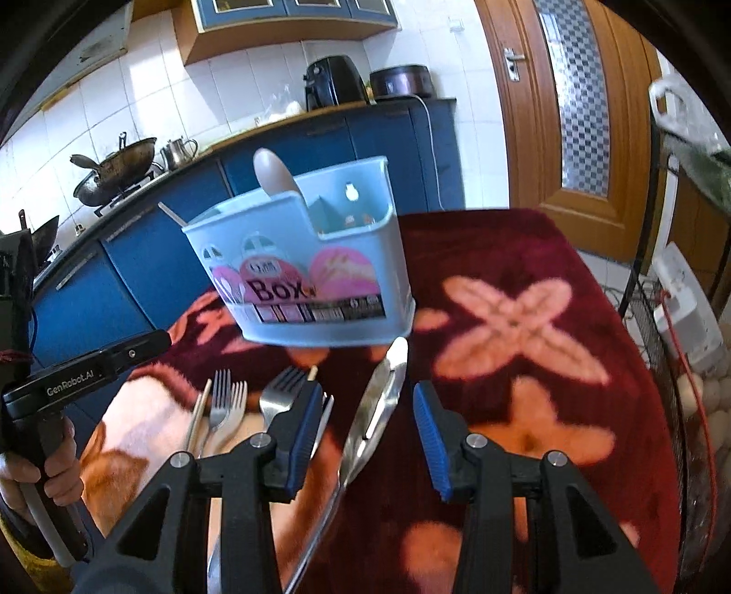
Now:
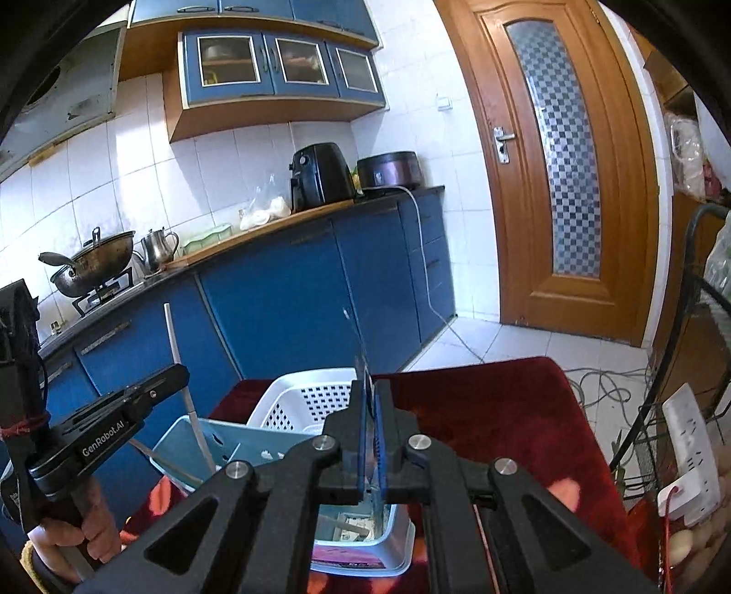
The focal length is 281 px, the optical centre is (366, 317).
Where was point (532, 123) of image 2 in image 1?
[542, 48]
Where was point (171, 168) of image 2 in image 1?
[187, 87]
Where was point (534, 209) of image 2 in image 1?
[543, 125]
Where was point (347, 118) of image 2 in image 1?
[359, 37]
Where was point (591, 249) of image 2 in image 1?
[600, 170]
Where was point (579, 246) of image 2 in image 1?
[588, 164]
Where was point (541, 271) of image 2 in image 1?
[550, 183]
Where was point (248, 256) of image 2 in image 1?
[267, 144]
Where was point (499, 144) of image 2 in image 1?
[510, 63]
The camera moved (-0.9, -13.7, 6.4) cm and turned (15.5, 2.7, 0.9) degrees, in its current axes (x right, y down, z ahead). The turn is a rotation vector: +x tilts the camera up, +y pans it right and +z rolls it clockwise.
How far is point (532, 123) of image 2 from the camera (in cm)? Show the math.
Same point in image 1: (542, 48)
Lens distortion: too large to triangulate
Depth ~ 84.4 cm
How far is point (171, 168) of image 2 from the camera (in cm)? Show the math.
Same point in image 1: (187, 87)
Lens distortion: too large to triangulate
Depth ~ 82.7 cm
